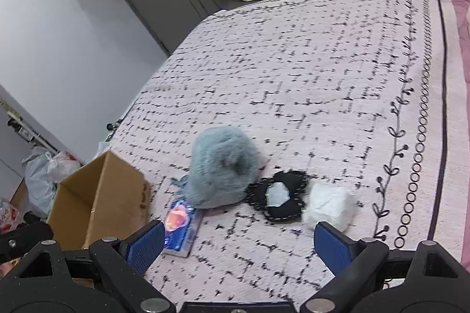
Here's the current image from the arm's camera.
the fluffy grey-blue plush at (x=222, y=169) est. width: 7.4 centimeters.
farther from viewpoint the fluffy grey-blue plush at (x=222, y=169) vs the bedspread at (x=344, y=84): The bedspread.
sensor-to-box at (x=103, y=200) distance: 33.3 centimeters.
